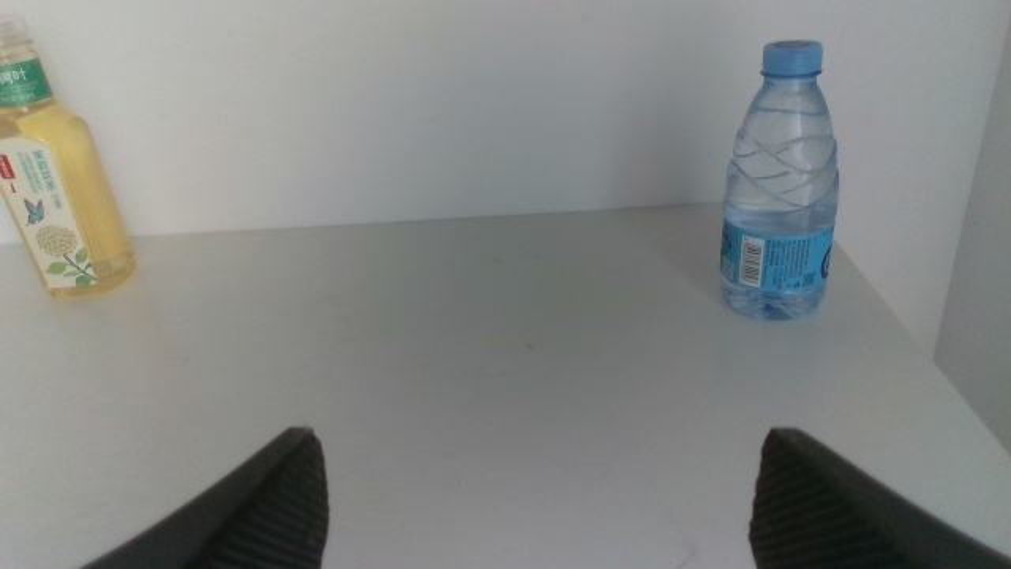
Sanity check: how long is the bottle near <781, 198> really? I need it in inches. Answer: 6.4
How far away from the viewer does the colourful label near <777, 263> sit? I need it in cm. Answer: 41.9
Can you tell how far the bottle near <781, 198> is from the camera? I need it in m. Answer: 0.408
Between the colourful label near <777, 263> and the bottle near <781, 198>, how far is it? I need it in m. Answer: 0.038
